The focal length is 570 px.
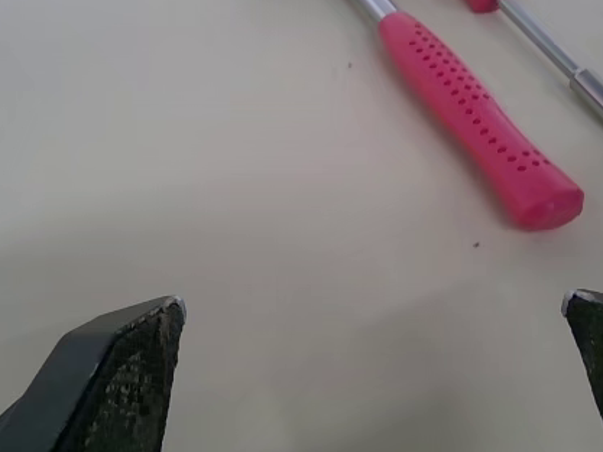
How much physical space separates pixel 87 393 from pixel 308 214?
0.098 m

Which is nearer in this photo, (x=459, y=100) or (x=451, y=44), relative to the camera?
(x=459, y=100)

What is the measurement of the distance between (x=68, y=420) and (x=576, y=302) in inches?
3.19

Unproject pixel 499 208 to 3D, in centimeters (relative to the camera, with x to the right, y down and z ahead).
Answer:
(5.8, -0.5, 16.7)

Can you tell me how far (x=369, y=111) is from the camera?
0.187 meters

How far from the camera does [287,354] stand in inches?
4.93

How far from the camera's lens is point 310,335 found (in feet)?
0.423

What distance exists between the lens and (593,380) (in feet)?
0.302

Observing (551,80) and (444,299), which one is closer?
(444,299)

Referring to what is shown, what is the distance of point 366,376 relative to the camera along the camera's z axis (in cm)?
12.3

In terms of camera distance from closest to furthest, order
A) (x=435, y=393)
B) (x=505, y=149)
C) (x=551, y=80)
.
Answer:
(x=435, y=393) < (x=505, y=149) < (x=551, y=80)

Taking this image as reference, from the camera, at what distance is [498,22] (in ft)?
0.767

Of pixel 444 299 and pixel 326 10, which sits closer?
pixel 444 299

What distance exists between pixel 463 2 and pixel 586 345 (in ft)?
0.612

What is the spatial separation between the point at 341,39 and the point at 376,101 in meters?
0.034

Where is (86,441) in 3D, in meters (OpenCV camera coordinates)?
(-0.024, 0.024, 0.063)

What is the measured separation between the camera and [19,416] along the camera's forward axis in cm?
6.1

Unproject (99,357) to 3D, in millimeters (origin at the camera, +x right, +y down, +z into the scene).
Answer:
(-24, 16, 70)

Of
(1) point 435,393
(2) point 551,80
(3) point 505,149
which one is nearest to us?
(1) point 435,393

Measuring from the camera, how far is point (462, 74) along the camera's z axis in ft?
0.598

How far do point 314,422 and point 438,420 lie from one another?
1.03 inches

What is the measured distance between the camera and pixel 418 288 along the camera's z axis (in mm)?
143

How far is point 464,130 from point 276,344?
0.299 ft
